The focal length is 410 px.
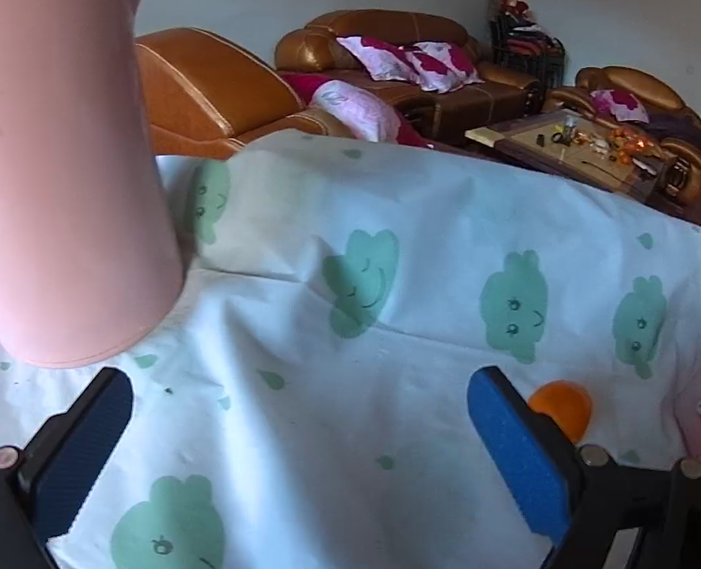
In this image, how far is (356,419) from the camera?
17.6cm

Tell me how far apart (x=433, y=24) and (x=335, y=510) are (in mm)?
3454

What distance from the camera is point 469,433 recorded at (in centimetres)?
17.6

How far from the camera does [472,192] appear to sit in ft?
0.78

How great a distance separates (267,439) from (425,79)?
2.48 m

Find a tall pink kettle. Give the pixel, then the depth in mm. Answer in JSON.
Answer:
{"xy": [40, 148], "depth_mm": 125}

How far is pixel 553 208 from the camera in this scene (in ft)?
0.77

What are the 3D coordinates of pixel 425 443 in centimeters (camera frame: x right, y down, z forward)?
(3.5, 7.2, 17.1)

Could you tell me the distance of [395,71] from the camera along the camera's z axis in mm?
2037

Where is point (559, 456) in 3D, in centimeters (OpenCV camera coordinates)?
(4.5, 3.7, 7.2)

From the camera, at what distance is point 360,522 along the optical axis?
136 millimetres

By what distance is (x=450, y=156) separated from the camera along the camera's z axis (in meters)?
0.26

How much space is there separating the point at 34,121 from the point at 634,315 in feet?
1.10

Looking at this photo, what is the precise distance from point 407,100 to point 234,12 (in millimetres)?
1152

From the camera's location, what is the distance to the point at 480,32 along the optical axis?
3.54 meters

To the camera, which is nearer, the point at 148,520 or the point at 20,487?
the point at 20,487

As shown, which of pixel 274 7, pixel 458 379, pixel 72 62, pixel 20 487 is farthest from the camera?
pixel 274 7
